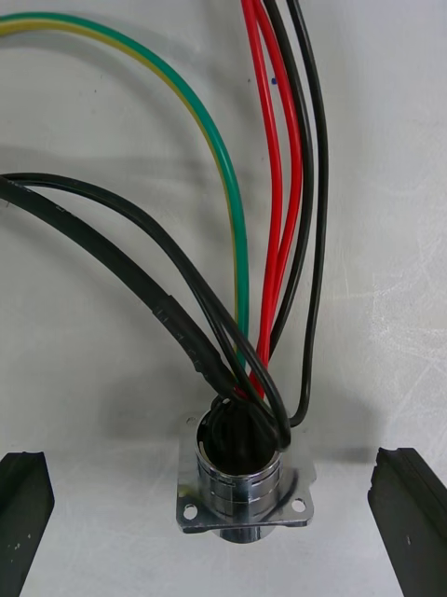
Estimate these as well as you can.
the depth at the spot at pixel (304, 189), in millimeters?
The spot at pixel (304, 189) sits about 95 mm away.
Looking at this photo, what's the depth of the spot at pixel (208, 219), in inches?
Close to 4.0 in.
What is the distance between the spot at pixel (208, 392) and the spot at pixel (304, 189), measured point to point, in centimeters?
Close to 6.6 cm.
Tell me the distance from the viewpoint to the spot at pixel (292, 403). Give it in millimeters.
About 113 mm.
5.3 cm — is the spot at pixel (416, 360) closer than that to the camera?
no
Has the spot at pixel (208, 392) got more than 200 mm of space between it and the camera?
no
